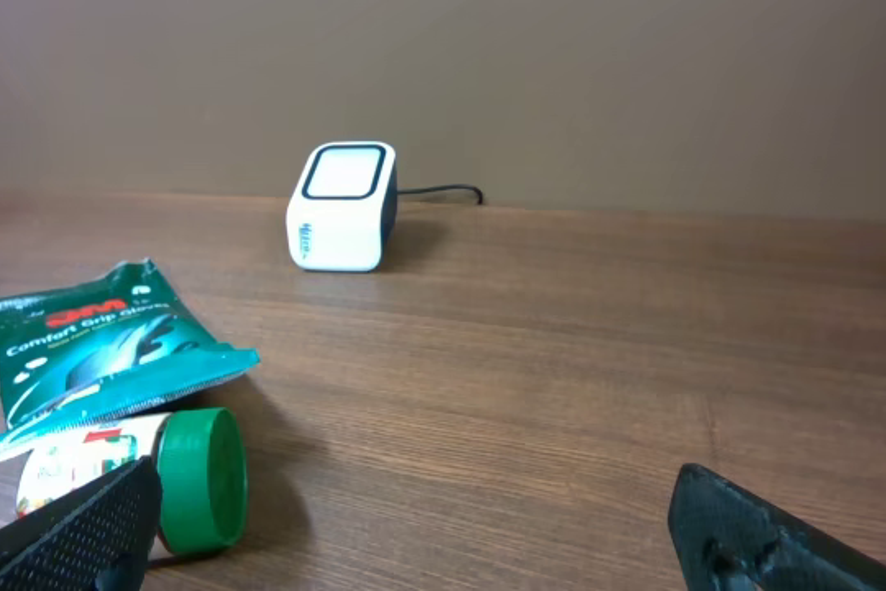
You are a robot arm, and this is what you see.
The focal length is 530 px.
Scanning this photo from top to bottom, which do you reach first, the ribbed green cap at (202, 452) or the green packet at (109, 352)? the green packet
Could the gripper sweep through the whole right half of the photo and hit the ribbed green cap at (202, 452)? no
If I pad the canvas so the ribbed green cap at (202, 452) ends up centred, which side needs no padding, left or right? right
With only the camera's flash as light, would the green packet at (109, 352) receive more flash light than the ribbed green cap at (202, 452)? no
